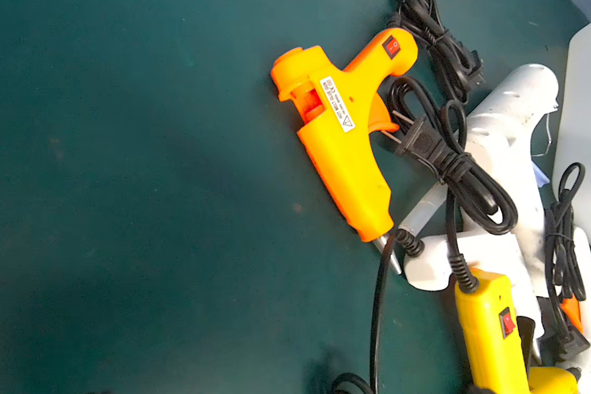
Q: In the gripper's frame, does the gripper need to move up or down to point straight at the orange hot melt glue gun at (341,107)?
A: Up
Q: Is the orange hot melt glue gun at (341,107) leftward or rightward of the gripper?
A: Right
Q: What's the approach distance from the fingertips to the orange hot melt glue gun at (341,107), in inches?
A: 4.4 in
